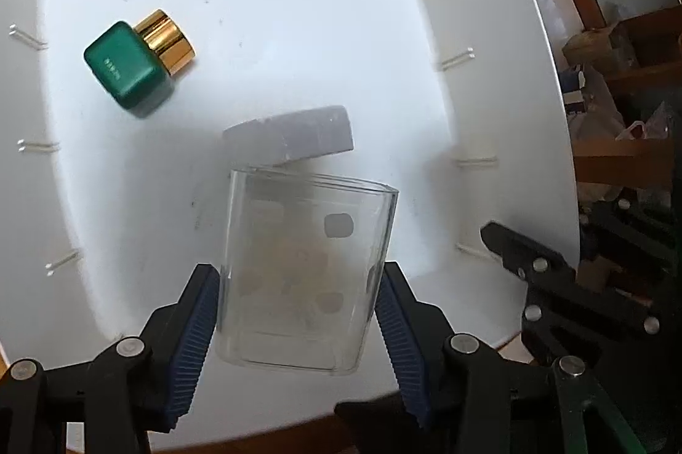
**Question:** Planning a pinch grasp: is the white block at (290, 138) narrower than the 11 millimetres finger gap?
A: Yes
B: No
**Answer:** B

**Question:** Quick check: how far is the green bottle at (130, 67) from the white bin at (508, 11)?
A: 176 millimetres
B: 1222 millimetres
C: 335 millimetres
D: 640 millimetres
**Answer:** A

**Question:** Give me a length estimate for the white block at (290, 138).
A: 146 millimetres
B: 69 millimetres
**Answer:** B

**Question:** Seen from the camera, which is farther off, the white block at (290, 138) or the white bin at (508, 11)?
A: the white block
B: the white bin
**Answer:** A

